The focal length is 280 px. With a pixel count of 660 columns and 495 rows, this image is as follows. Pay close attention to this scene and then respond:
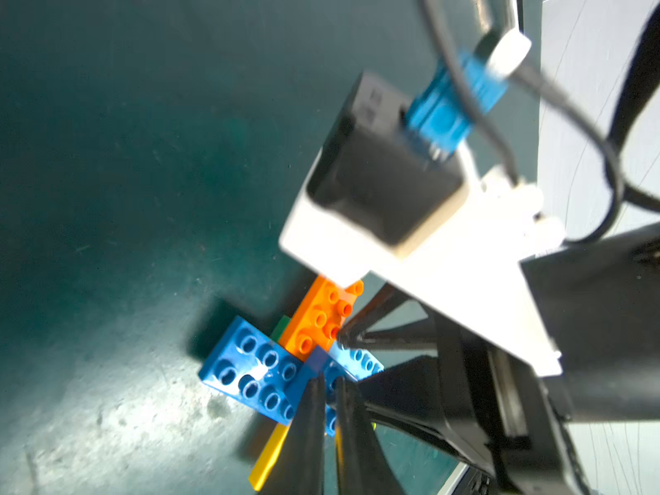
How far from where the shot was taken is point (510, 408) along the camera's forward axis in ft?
0.32

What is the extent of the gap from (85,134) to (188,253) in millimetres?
60

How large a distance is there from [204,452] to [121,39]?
19.0cm

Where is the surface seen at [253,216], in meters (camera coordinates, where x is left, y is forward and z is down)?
(0.044, 0.160, -0.017)

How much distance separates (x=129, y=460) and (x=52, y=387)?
0.05 meters

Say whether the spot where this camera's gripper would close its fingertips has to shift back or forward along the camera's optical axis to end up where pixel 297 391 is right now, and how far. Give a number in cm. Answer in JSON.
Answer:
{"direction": "forward", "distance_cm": 6.1}

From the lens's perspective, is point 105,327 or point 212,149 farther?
point 212,149

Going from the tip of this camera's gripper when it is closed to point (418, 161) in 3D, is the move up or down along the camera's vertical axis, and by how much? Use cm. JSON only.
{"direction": "up", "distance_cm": 6.9}

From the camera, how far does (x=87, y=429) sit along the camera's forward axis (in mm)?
119

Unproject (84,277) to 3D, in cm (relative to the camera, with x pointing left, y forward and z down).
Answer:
(10.0, 11.5, 1.1)

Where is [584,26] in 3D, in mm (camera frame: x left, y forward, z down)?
(-496, 519, -402)

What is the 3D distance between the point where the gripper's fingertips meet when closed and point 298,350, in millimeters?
69

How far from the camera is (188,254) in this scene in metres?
0.14

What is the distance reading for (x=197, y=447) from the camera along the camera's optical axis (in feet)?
0.49

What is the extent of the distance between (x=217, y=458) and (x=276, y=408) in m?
0.04

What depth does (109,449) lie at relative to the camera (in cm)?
12.5

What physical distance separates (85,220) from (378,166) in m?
0.12

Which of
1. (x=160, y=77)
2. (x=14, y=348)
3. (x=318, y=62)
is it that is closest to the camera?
(x=14, y=348)

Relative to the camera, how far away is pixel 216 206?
147 millimetres

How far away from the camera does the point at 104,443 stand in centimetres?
12.3

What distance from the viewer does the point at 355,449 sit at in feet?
0.22

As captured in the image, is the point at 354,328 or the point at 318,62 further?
the point at 318,62

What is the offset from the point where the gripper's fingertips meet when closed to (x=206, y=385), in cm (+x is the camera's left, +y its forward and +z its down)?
(6.2, 4.2, 1.5)

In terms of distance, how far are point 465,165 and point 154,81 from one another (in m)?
0.14

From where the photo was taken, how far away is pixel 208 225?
0.14 m

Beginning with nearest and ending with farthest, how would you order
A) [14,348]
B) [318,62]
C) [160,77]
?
[14,348] < [160,77] < [318,62]

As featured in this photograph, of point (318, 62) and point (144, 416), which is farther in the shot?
point (318, 62)
